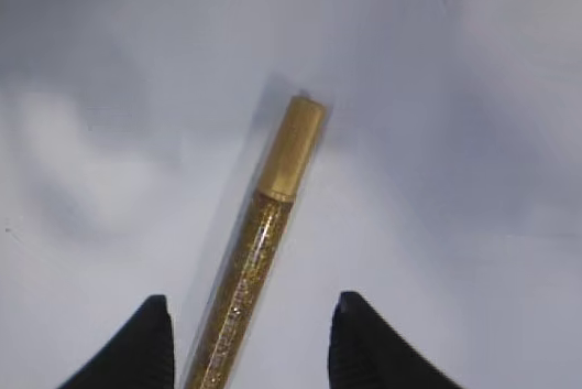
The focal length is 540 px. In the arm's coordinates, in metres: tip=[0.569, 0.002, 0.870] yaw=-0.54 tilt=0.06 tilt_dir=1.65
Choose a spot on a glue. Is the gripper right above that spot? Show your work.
Glue: at (250, 266)
Where the gripper would land: (251, 205)
Offset right in the image ~ -0.001 m
Offset up in the image ~ -0.020 m
Image right, in the arm's axes = (cos(yaw), sin(yaw)) = (cos(-0.54), sin(-0.54)) = (0.858, -0.514)
Image up, in the arm's axes = (-sin(yaw), cos(yaw)) = (0.514, 0.858)
Move = offset right * image right + offset up * image up = -0.001 * (0.858, -0.514) + (-0.020) * (0.514, 0.858) = (-0.011, -0.017) m
Goal = tip + move = (0.569, 0.002) + (-0.011, -0.017) = (0.558, -0.015) m
Length of the move = sqrt((-0.011)**2 + (-0.017)**2) = 0.02025 m
Lined up (within 0.02 m)? 0.02025 >= 0.02, so no
